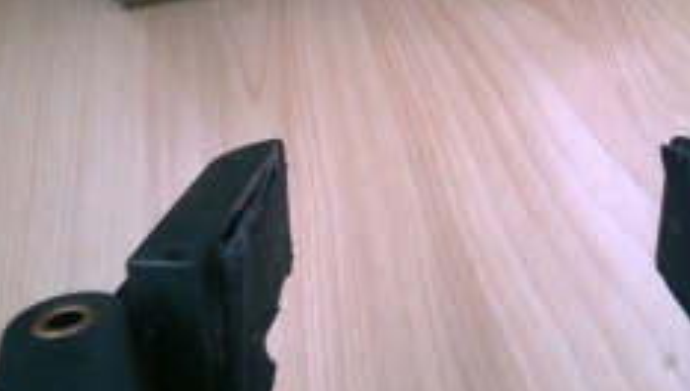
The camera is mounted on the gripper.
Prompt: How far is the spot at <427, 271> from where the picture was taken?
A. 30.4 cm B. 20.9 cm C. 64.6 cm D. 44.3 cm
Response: B.

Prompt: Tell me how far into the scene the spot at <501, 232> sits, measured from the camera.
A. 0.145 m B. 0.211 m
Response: B.

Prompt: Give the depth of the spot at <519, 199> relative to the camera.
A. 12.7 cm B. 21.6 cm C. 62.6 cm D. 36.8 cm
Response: B.

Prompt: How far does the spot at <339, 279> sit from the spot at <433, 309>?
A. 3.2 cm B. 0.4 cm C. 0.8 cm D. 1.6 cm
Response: A.

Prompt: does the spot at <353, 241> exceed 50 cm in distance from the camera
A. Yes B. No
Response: B.

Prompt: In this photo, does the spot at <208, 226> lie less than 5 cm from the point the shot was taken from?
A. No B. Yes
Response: A.

